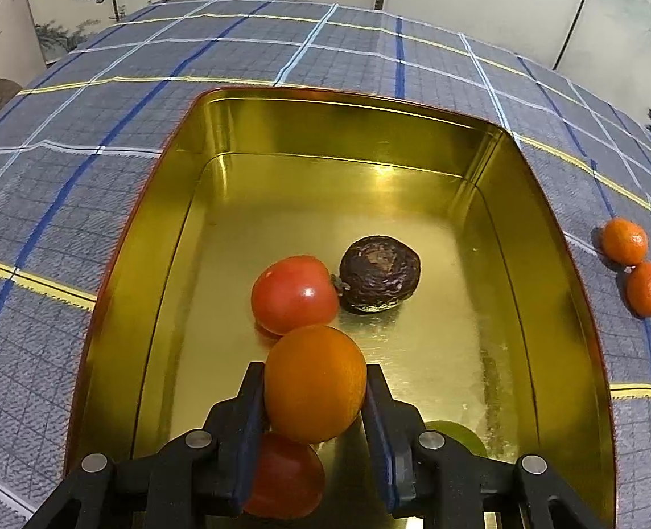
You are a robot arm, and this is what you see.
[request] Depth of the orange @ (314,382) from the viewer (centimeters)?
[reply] 9.4 cm
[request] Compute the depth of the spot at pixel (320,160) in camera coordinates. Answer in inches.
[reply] 8.1 in
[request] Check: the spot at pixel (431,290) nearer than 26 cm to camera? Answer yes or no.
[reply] yes
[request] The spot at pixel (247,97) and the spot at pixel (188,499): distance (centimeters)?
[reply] 17.8 cm
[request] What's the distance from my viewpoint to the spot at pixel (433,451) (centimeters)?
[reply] 7.0 cm
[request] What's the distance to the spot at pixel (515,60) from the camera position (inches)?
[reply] 16.8 in
